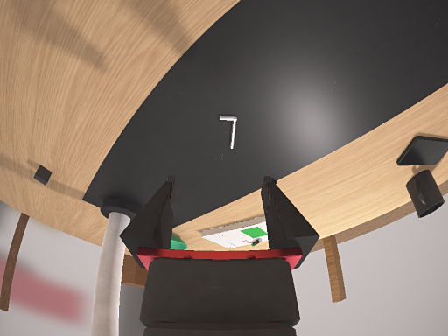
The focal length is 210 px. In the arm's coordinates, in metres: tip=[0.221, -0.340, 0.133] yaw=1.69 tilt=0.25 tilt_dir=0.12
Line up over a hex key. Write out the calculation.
Hex key: at (233, 128)
Spot straight below the gripper: (220, 118)
Offset right in the picture ~ 0.015 m
Offset up in the picture ~ -0.010 m
Picture right, in the arm's axes = (cos(yaw), sin(yaw)) = (cos(1.69), sin(1.69)) = (-0.119, 0.993)
Picture up, in the arm's axes = (-sin(yaw), cos(yaw)) = (-0.993, -0.119)
Move = offset right * picture right + offset up * picture up = 0.015 * (-0.119, 0.993) + (-0.010) * (-0.993, -0.119) = (0.008, 0.016) m
Goal = tip + move = (0.221, -0.340) + (0.008, 0.016) = (0.229, -0.324) m
Length of the move = sqrt(0.008**2 + 0.016**2) = 0.018 m
Lined up already (within 0.02 m)? 0.018 < 0.02, so yes
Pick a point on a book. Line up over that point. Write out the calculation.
Book: at (238, 233)
Spot straight below the gripper: (220, 118)
Offset right in the picture ~ 0.044 m
Offset up in the picture ~ -0.311 m
Picture right, in the arm's axes = (cos(yaw), sin(yaw)) = (cos(1.69), sin(1.69)) = (-0.119, 0.993)
Picture up, in the arm's axes = (-sin(yaw), cos(yaw)) = (-0.993, -0.119)
Move = offset right * picture right + offset up * picture up = 0.044 * (-0.119, 0.993) + (-0.311) * (-0.993, -0.119) = (0.304, 0.081) m
Goal = tip + move = (0.221, -0.340) + (0.304, 0.081) = (0.525, -0.259) m
Length of the move = sqrt(0.304**2 + 0.081**2) = 0.315 m
Lined up already (within 0.02 m)? 0.315 >= 0.02, so no
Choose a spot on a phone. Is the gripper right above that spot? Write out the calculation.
Phone: at (423, 151)
Spot straight below the gripper: (220, 118)
Offset right in the picture ~ 0.354 m
Offset up in the picture ~ -0.025 m
Picture right, in the arm's axes = (cos(yaw), sin(yaw)) = (cos(1.69), sin(1.69)) = (-0.119, 0.993)
Picture up, in the arm's axes = (-sin(yaw), cos(yaw)) = (-0.993, -0.119)
Move = offset right * picture right + offset up * picture up = 0.354 * (-0.119, 0.993) + (-0.025) * (-0.993, -0.119) = (-0.017, 0.354) m
Goal = tip + move = (0.221, -0.340) + (-0.017, 0.354) = (0.204, 0.014) m
Length of the move = sqrt((-0.017)**2 + 0.354**2) = 0.354 m
Lined up (within 0.02 m)? 0.354 >= 0.02, so no
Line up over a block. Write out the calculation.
Block: at (43, 175)
Spot straight below the gripper: (220, 118)
Offset right in the picture ~ -0.319 m
Offset up in the picture ~ -0.092 m
Picture right, in the arm's axes = (cos(yaw), sin(yaw)) = (cos(1.69), sin(1.69)) = (-0.119, 0.993)
Picture up, in the arm's axes = (-sin(yaw), cos(yaw)) = (-0.993, -0.119)
Move = offset right * picture right + offset up * picture up = -0.319 * (-0.119, 0.993) + (-0.092) * (-0.993, -0.119) = (0.129, -0.306) m
Goal = tip + move = (0.221, -0.340) + (0.129, -0.306) = (0.350, -0.646) m
Length of the move = sqrt(0.129**2 + (-0.306)**2) = 0.332 m
Lined up already (within 0.02 m)? 0.332 >= 0.02, so no
